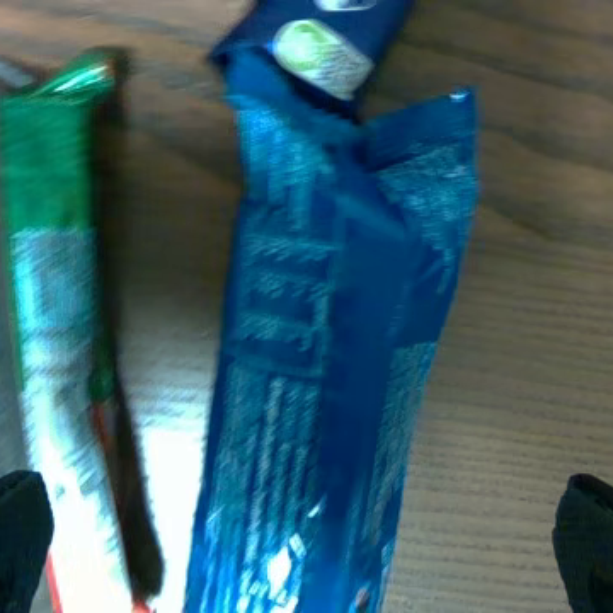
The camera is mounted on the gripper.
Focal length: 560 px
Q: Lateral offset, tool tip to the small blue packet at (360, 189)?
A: right: 12 millimetres
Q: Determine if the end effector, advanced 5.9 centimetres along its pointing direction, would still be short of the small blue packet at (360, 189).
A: no
